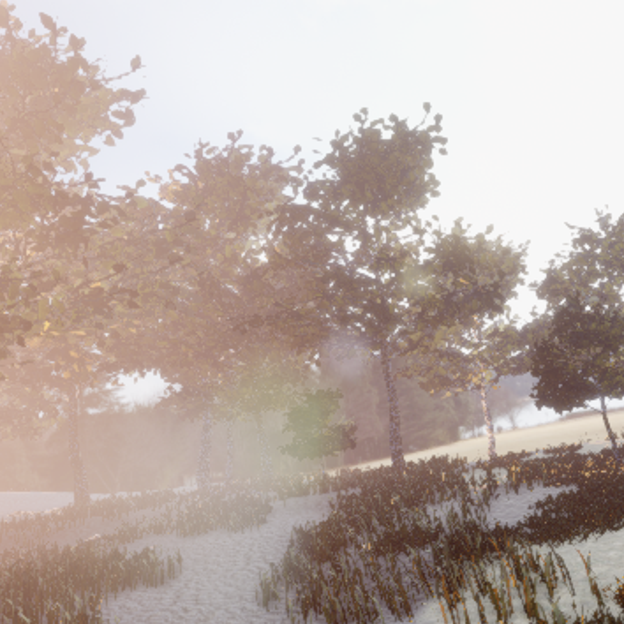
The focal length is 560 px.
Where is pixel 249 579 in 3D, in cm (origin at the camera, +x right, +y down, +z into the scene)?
(-235, 1087, 2350)

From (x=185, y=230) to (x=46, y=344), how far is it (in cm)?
1536

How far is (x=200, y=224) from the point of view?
184 ft

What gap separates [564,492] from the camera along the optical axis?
2253 centimetres

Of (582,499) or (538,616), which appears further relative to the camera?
(582,499)

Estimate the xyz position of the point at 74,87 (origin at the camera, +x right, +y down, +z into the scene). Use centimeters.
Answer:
(-1513, -1473, 3946)

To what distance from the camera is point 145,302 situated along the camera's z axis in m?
42.1

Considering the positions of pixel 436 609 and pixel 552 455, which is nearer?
pixel 436 609

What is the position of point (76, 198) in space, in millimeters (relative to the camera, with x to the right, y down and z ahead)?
(-12793, -6345, 33612)

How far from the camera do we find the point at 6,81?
39606mm

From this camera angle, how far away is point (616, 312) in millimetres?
29829

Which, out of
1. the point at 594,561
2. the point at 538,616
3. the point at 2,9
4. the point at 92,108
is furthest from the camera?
the point at 92,108

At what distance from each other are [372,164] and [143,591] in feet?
94.6

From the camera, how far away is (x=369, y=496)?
1370 inches

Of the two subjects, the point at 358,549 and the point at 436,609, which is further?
the point at 358,549

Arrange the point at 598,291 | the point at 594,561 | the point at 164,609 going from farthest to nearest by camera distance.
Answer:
1. the point at 598,291
2. the point at 164,609
3. the point at 594,561

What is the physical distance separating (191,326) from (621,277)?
38.5m

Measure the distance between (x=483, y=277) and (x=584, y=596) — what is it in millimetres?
36803

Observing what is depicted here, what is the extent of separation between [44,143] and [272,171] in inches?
867

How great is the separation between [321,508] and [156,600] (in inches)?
660

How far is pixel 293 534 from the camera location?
29.8m

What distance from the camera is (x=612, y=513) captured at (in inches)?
714

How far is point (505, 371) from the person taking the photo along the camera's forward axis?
49.3 m
